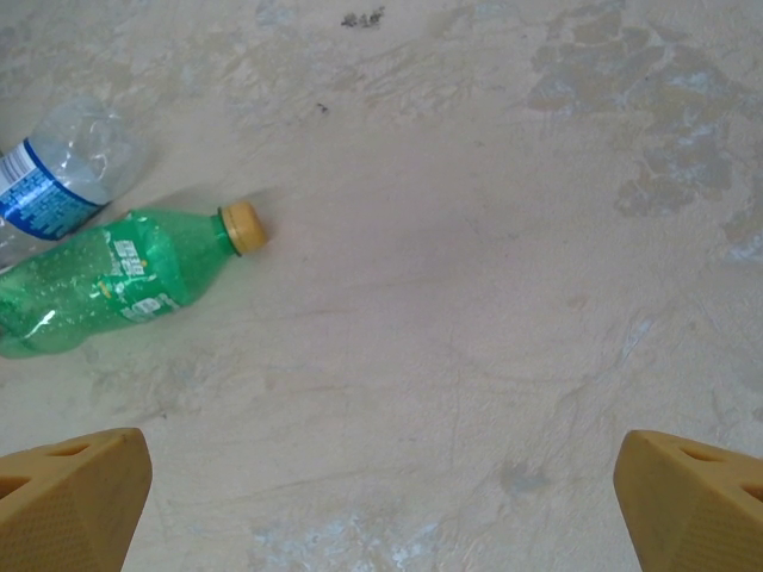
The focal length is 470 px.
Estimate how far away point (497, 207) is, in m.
0.27
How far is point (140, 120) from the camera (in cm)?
35.1
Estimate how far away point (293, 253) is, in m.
0.29
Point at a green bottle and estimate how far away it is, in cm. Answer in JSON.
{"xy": [109, 280], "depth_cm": 25.1}
